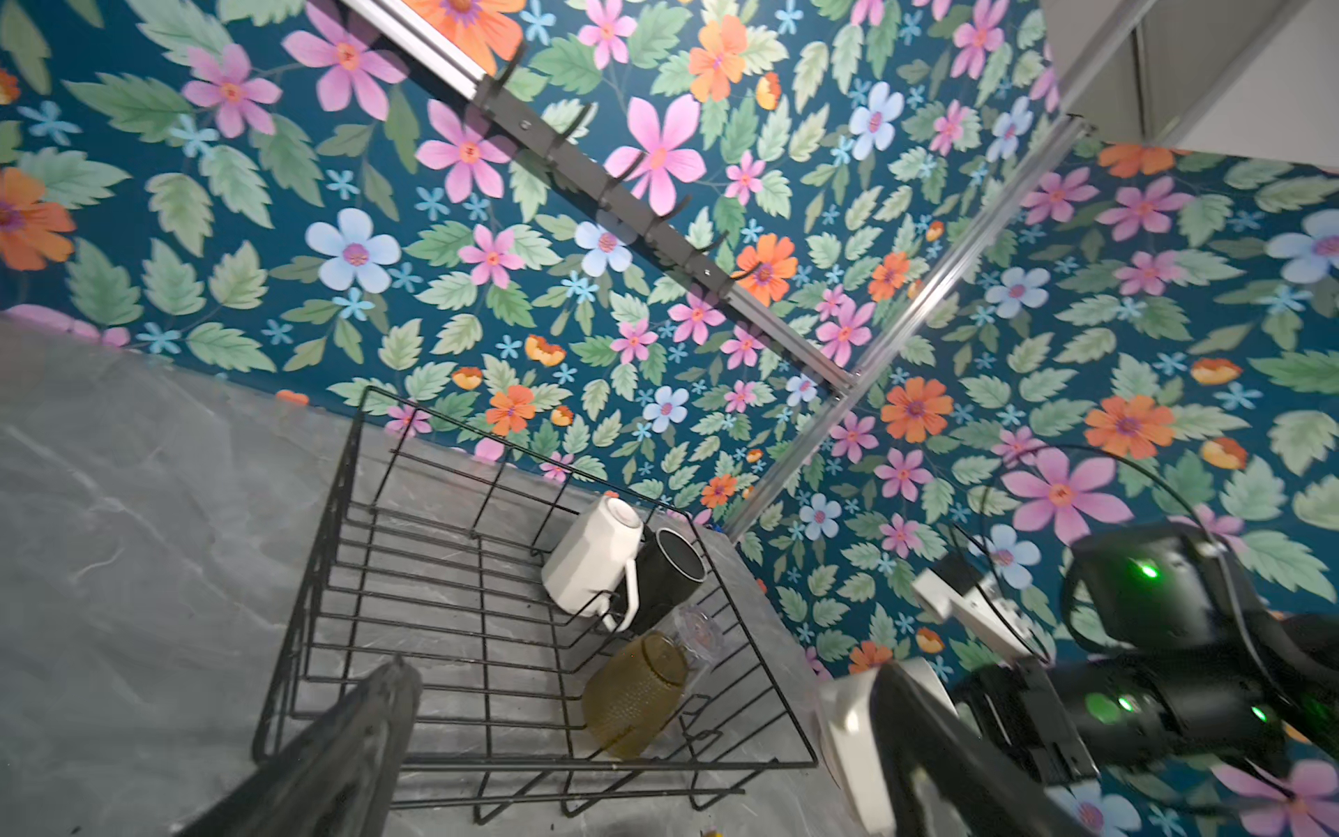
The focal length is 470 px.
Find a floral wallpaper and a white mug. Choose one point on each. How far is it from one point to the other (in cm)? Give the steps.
Floral wallpaper: pixel (1137, 333), depth: about 68.0 cm
White mug: pixel (593, 559), depth: about 49.7 cm
Gap in the image plane: about 81.6 cm
Depth gap = 68.0 - 49.7 = 18.3 cm
Distance = sqrt(gap in the image plane^2 + depth gap^2) = sqrt(81.6^2 + 18.3^2) = 83.6 cm
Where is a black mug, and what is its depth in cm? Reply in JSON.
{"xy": [671, 568], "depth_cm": 53.1}
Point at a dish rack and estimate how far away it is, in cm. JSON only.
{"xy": [439, 533], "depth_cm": 53.6}
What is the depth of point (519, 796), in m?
0.319
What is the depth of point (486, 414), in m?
0.700
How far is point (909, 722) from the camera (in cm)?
8.0
